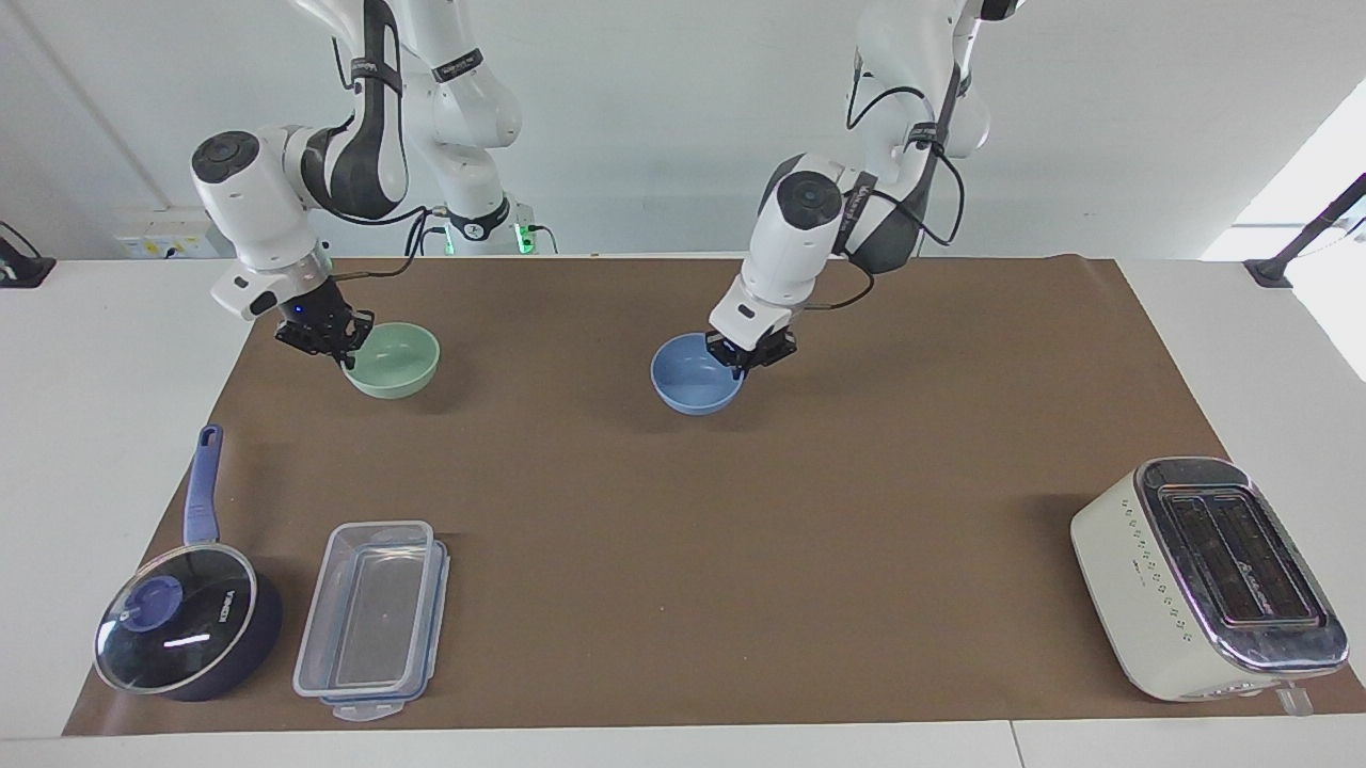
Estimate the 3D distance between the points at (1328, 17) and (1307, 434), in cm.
118.4
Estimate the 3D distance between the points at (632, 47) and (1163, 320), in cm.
125.2
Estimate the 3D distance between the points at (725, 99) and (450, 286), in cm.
89.3
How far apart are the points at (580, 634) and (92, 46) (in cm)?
173.5
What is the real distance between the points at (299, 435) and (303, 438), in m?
0.009
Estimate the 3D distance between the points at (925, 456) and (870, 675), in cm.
34.4
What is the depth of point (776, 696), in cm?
80.6
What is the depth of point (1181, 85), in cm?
168.6
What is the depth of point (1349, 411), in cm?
108.5
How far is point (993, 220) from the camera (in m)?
2.024
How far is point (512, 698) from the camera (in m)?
0.801
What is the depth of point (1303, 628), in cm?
69.7
